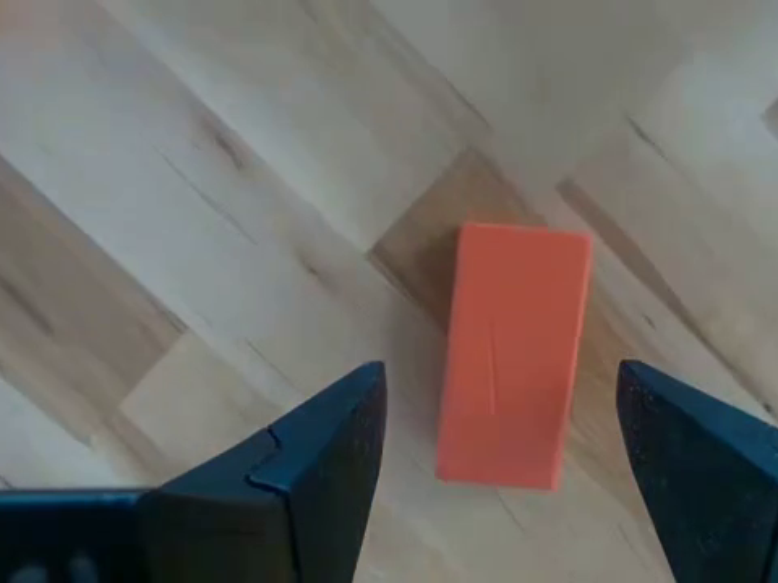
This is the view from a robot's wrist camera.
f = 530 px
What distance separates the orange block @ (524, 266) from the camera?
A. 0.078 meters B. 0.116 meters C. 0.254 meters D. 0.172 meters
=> B
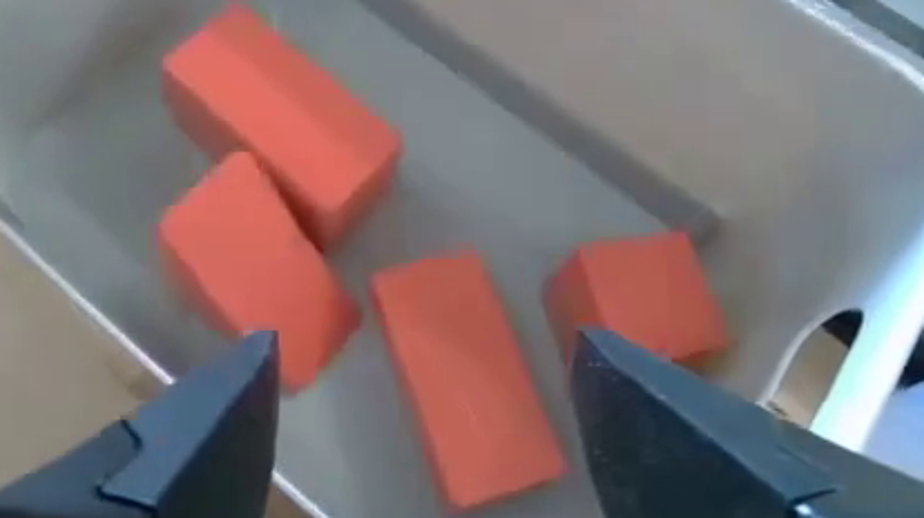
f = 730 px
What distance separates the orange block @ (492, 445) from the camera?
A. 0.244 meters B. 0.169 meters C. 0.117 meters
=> B
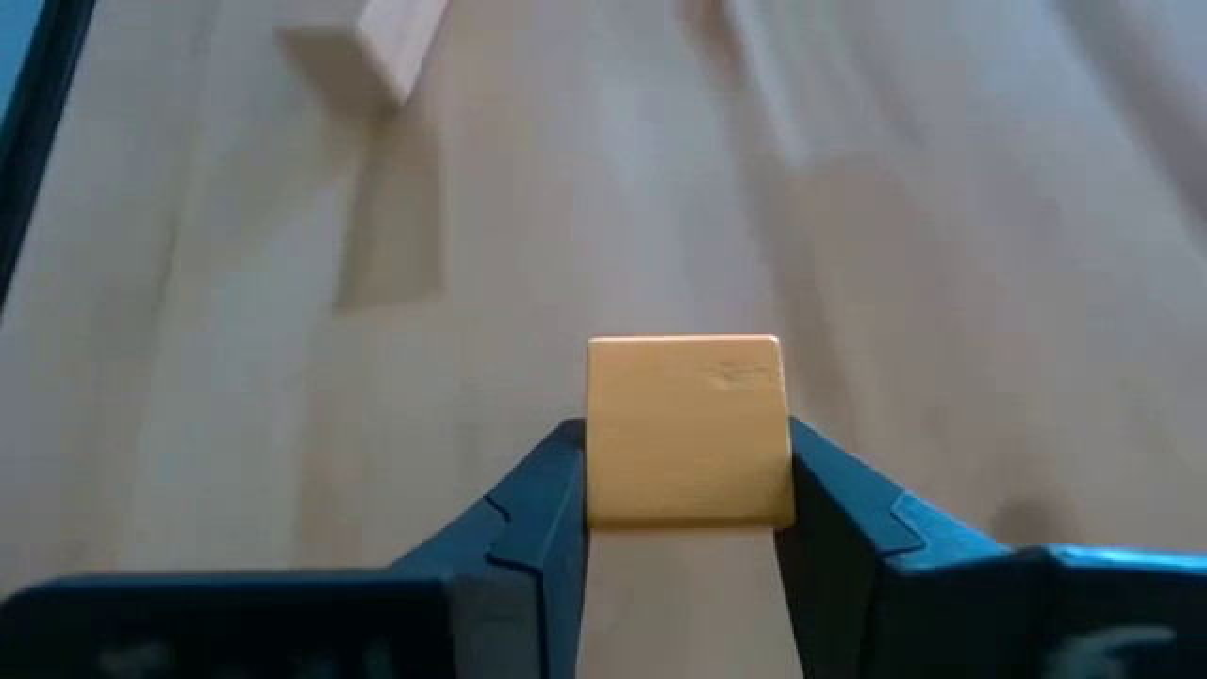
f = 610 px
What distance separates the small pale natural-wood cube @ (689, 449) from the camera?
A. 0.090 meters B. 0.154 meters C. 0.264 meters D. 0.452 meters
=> A
